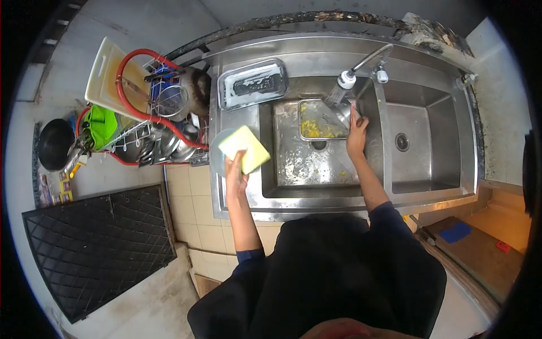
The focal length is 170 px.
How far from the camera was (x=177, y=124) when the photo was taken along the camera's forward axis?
2.525 ft

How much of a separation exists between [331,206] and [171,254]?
1.667m

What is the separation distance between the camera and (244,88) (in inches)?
26.98

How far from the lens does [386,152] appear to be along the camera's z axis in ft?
1.897

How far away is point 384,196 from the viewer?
41.0cm

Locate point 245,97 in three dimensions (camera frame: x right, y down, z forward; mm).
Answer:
(-109, -328, 684)

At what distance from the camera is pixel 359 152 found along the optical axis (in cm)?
49.4

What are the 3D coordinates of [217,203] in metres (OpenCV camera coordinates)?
(-0.236, 0.129, 0.727)

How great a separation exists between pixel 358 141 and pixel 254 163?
34.6 centimetres

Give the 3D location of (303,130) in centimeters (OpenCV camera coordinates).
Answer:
(17.7, -23.8, 90.9)

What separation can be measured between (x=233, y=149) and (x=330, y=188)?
68.2 cm

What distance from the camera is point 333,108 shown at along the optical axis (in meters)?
0.549

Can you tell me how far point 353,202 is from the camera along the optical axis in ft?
2.050

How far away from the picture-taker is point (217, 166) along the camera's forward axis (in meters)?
0.645

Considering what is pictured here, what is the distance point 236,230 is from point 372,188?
0.392 m

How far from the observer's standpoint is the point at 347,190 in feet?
2.973

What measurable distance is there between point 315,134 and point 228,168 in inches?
24.50

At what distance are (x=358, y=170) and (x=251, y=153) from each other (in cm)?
31.8
